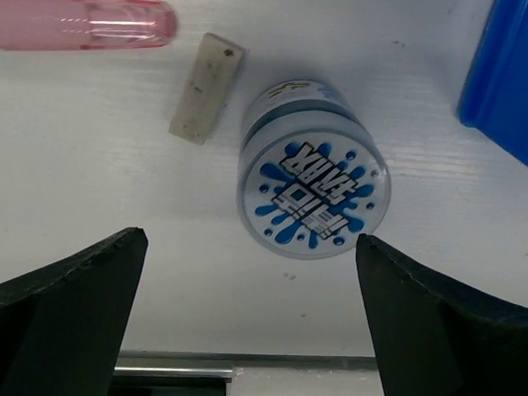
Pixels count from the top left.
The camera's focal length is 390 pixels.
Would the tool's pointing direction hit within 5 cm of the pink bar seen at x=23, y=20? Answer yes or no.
no
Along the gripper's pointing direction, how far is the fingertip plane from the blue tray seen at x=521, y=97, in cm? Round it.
5 cm
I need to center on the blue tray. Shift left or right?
right
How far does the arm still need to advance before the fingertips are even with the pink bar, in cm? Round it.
9 cm
